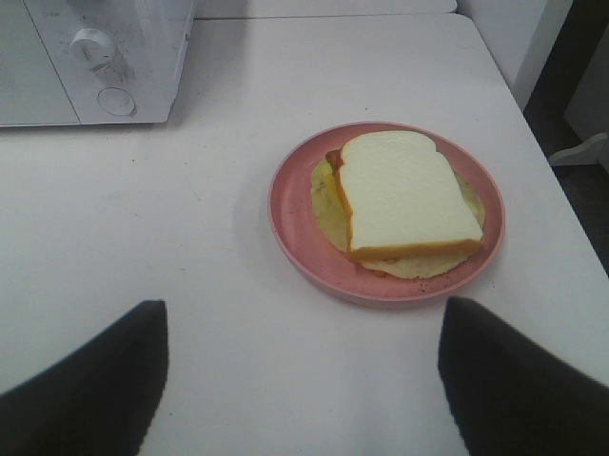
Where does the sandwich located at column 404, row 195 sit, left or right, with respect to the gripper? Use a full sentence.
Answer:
In this image, the sandwich located at column 404, row 195 sits on the gripper's right.
